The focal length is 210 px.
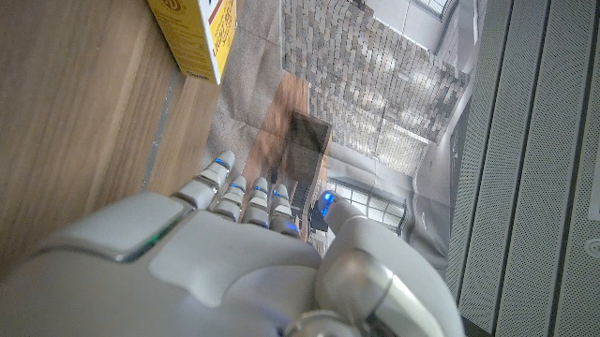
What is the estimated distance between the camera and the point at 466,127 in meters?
0.75

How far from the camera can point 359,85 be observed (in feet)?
2.11

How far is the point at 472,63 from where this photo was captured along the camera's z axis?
0.77 meters

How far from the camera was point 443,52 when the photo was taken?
73.8 cm

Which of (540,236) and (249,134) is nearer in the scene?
(249,134)

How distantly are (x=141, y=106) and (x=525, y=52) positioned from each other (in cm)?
198.6

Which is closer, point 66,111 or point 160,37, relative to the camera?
point 66,111

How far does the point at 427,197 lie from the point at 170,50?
77.1 centimetres

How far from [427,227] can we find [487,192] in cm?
97.1

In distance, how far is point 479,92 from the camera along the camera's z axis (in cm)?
142.7

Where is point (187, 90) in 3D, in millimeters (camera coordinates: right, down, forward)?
(-159, -113, 304)

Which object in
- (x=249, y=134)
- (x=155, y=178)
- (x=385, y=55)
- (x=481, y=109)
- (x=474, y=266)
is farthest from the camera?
(x=481, y=109)

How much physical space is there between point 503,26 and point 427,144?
135.7 centimetres

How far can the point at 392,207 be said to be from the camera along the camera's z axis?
649mm

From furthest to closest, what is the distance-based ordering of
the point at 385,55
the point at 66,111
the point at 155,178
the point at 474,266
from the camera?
1. the point at 474,266
2. the point at 385,55
3. the point at 155,178
4. the point at 66,111

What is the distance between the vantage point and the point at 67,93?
0.12m

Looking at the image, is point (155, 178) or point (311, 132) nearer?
point (155, 178)

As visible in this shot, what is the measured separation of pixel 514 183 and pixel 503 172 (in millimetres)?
81

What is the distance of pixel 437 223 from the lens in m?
0.70

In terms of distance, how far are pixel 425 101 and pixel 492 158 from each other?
39.69 inches

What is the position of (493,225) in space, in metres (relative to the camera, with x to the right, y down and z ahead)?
(1.167, 0.282, 1.228)

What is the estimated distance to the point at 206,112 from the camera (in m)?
0.44

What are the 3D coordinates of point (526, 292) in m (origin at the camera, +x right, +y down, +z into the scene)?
(1.141, 0.546, 1.030)
